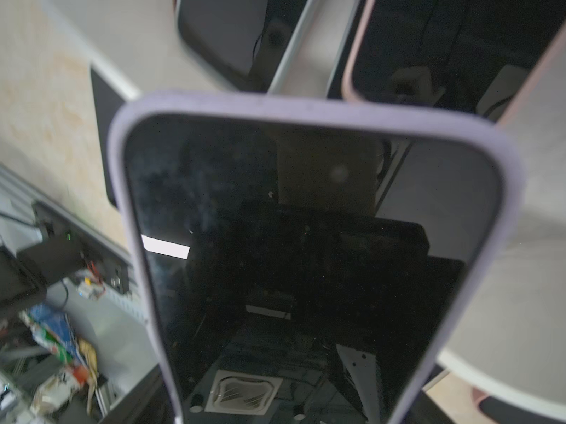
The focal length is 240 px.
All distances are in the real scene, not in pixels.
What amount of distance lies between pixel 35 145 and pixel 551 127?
1.751 feet

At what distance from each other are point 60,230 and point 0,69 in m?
0.204

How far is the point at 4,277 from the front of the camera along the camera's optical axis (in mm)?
276

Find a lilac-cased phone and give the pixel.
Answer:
[307, 239]

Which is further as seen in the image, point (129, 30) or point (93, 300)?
point (93, 300)

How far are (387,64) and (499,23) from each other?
0.037 m

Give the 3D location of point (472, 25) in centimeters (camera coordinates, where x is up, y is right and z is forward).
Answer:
(6.4, 7.0, 9.4)

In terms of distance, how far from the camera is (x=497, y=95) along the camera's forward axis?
101 millimetres

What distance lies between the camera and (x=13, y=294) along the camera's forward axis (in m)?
0.275

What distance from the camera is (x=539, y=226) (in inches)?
5.26

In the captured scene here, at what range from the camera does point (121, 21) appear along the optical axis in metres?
0.129

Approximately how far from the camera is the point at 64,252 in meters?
0.338

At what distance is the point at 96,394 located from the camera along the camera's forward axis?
576 mm

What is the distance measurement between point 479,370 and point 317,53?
0.562 ft

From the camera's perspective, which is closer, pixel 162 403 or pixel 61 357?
pixel 162 403

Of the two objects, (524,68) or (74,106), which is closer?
(524,68)

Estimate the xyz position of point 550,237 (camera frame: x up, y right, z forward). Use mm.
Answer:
(-13, 146, 133)

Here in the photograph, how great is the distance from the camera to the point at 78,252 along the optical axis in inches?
13.83
